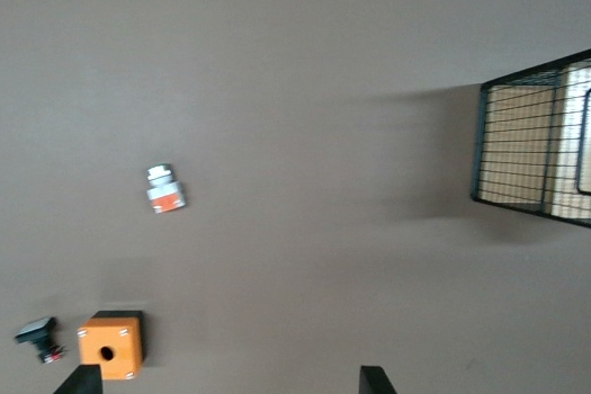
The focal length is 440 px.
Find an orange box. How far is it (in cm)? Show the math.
Position in the image: (110, 338)
Edge pixels: (110, 311), (110, 378)
Size in pixels = 378 - 311 = 67 px
Actual size: about 9.4 cm
Depth = focal length * actual size / size in pixels = 440 * 9.4 / 67 = 61.7 cm
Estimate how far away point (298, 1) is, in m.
0.567
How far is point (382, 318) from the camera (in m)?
0.638
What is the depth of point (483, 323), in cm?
63.5
